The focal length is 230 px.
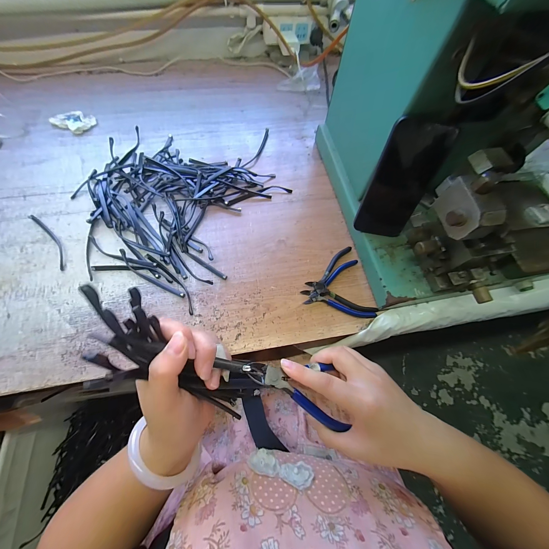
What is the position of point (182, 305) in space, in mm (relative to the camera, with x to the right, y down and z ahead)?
(-152, 50, 385)

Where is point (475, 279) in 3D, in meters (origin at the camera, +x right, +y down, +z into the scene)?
(0.293, 0.007, 0.340)

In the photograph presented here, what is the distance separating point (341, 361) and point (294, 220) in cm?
30.4

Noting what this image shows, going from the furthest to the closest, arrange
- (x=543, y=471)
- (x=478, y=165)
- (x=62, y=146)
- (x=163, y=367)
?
(x=543, y=471) > (x=62, y=146) > (x=478, y=165) > (x=163, y=367)

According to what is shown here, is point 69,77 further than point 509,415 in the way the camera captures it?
No

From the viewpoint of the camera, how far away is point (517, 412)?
103.4 centimetres

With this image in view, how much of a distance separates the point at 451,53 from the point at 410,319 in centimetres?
34.0

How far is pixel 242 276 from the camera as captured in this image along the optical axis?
409mm

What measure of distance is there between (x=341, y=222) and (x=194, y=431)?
40.8 cm

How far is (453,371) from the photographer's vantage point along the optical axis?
1086 mm

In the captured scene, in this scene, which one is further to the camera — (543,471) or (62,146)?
(543,471)

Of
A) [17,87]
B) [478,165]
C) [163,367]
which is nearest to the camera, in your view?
[163,367]

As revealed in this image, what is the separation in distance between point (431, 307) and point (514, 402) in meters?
1.16

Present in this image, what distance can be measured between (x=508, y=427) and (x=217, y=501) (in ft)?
4.60

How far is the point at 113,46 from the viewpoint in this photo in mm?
613

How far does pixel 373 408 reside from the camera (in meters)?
0.20

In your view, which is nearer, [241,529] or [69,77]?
[241,529]

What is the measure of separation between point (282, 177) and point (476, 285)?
391 mm

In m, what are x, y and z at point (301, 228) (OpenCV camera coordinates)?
(0.053, -0.090, 0.454)

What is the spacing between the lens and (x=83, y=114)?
0.54 m

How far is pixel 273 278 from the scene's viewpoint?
1.351ft

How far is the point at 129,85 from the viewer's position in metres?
0.60

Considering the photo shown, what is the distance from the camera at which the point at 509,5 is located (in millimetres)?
164
